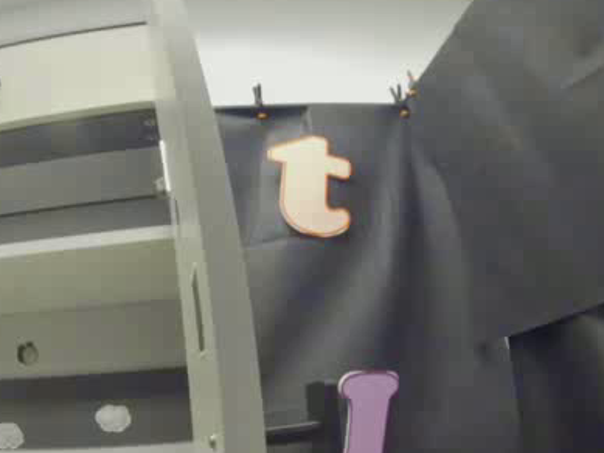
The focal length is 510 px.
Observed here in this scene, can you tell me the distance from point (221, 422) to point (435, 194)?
105.0 cm

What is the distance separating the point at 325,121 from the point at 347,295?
1.593 ft

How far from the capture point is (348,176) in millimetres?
1131

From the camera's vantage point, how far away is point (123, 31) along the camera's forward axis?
0.56 meters

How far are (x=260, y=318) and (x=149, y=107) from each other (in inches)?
21.50

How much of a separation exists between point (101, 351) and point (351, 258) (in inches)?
22.00

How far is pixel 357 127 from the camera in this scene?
1.21 metres

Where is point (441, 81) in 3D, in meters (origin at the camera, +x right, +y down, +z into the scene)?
(0.353, -0.379, 1.096)

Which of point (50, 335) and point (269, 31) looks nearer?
point (50, 335)

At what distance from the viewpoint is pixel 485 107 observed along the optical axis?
964 mm

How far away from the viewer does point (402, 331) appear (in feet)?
3.22

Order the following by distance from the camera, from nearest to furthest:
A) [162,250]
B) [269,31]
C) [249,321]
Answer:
[249,321]
[162,250]
[269,31]

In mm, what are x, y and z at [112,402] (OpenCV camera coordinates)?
(-254, 281, 617)

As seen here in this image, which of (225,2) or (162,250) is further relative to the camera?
(225,2)

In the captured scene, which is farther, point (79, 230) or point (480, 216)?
point (480, 216)

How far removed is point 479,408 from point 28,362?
871 mm

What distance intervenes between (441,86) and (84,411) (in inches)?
41.47

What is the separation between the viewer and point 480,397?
0.95 m

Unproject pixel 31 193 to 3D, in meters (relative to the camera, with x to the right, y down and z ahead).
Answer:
(-0.366, -0.061, 0.614)

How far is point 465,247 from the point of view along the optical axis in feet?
3.50

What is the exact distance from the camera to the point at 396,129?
1243 millimetres

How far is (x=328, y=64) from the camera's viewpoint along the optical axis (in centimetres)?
141.8

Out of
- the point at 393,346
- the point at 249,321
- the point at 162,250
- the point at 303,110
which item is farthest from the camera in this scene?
the point at 303,110
